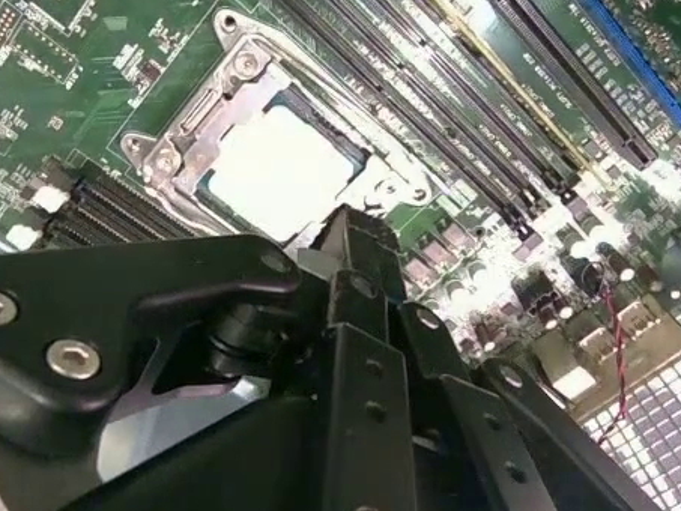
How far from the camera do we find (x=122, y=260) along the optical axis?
0.09 metres

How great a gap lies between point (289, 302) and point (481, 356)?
0.19 metres

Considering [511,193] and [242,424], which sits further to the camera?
[511,193]

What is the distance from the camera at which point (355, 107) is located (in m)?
0.22

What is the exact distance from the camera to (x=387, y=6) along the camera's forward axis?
0.654ft

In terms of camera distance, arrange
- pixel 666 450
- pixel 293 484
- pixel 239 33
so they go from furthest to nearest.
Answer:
pixel 666 450
pixel 239 33
pixel 293 484

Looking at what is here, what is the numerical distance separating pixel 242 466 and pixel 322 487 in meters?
0.01

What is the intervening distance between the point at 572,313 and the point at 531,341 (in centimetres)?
2.3

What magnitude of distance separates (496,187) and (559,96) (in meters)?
0.04

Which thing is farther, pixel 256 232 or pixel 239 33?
pixel 256 232

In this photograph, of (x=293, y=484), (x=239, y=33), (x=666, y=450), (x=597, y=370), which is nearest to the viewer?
(x=293, y=484)

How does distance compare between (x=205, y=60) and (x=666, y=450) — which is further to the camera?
(x=666, y=450)

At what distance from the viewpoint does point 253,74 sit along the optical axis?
20.3cm

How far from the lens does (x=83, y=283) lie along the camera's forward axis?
0.278ft

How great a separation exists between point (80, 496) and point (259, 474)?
2.1cm

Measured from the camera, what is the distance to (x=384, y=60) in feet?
0.68

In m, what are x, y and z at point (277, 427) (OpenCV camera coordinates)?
(-0.009, 0.024, 0.082)

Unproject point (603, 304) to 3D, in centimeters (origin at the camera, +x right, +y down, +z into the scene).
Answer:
(11.6, 2.2, 26.7)

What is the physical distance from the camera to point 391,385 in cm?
9.3

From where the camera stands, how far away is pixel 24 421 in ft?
0.22

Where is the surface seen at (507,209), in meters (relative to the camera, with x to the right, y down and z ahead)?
(0.066, -0.018, 0.240)

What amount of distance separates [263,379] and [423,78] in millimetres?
137

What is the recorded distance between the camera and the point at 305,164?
219 millimetres
